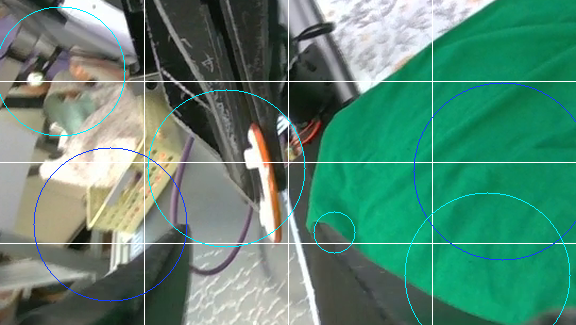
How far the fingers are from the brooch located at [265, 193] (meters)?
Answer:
0.021 m
